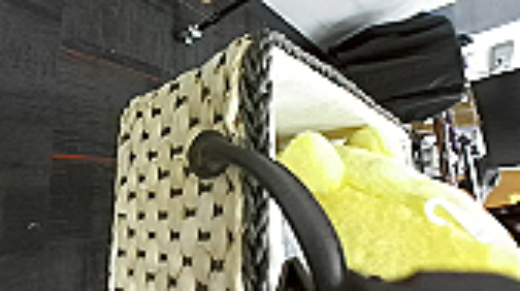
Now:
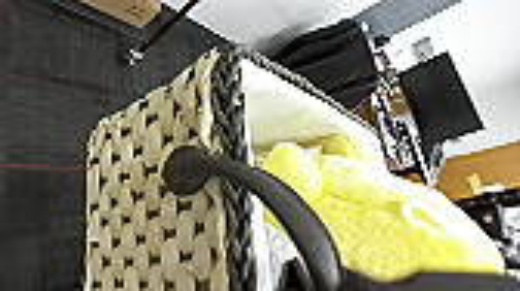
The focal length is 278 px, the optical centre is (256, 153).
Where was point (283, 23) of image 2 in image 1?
[353, 8]
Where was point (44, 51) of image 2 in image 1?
[99, 21]
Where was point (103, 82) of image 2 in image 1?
[157, 61]
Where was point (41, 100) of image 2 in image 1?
[92, 80]
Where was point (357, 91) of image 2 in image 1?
[436, 102]
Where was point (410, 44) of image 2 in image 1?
[488, 47]
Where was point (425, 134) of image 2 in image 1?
[492, 155]
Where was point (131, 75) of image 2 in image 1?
[186, 56]
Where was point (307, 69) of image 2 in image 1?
[376, 68]
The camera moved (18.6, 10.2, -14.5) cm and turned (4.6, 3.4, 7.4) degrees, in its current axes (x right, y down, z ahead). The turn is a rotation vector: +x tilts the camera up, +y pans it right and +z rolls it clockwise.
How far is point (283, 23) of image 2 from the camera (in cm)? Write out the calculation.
Same point in image 1: (353, 8)
Lens distortion: small
With the camera's turn undone = (353, 8) rotated by (-4.6, -3.4, -7.4) degrees = (315, 28)
Parallax in x = 315 - 283 = 32 px
Pixels from centre = 315 - 256 = 59 px
Depth = (focal length * move right - pixels from centre * move ahead) / parallax = (278 * 18.6 - 59 * (-14.5)) / 32 = (5170.8 - (-855.5)) / 32 = 6026.3 / 32 = 188.3 cm
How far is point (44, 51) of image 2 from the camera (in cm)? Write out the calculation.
Same point in image 1: (99, 21)
Lens distortion: small
With the camera's turn undone = (99, 21) rotated by (-4.6, -3.4, -7.4) degrees = (67, 65)
Parallax in x = 67 - 44 = 23 px
Pixels from centre = 67 - 256 = -189 px
Depth = (focal length * move right - pixels from centre * move ahead) / parallax = (278 * 18.6 - (-189) * (-14.5)) / 23 = (5170.8 - 2740.5) / 23 = 2430.3 / 23 = 105.7 cm
